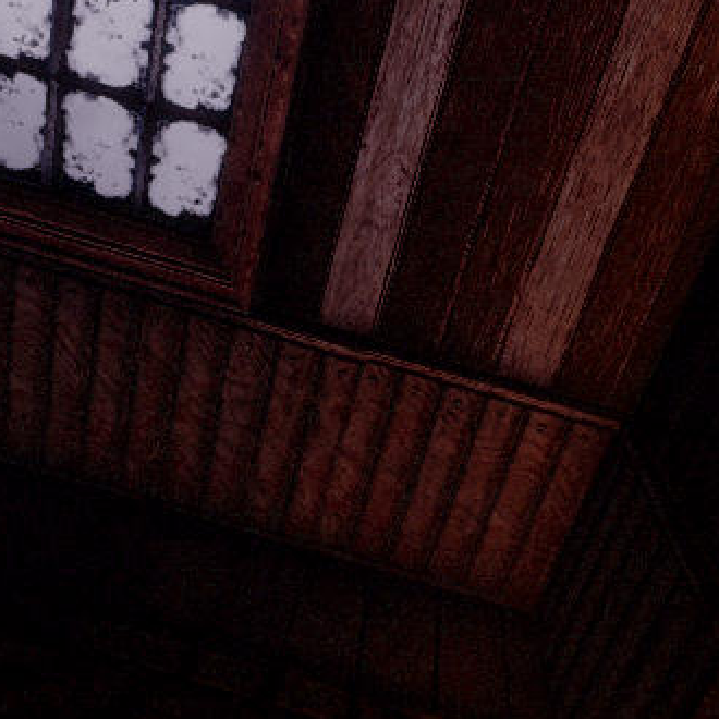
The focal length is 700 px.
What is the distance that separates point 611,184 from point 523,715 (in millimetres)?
1651

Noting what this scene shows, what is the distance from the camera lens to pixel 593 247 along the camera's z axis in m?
2.13

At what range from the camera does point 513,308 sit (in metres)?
2.23

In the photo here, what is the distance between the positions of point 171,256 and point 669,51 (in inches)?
62.1

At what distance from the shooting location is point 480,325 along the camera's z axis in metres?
2.27

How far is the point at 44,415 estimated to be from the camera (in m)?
2.56

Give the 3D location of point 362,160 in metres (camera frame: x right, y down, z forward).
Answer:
(0.01, -0.61, 2.13)

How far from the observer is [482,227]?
216 cm

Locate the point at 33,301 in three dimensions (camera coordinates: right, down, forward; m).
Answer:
(-1.11, -0.20, 2.40)

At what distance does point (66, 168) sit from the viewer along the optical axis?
6033mm

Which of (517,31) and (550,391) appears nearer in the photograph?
(517,31)

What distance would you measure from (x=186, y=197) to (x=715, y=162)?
8.73 meters

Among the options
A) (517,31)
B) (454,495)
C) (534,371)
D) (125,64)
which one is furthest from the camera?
(125,64)

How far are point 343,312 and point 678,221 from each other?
42.0 inches

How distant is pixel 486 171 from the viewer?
2098mm

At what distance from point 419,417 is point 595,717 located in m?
1.03

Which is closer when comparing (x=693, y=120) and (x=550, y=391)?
(x=693, y=120)

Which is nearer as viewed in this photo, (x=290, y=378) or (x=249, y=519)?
(x=290, y=378)

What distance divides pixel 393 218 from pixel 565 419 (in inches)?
34.2

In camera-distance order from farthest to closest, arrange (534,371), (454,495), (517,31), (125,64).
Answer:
(125,64)
(454,495)
(534,371)
(517,31)

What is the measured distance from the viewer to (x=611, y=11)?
1.91m

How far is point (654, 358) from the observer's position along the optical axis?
7.32ft

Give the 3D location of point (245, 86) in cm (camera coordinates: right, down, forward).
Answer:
(-33, -79, 205)
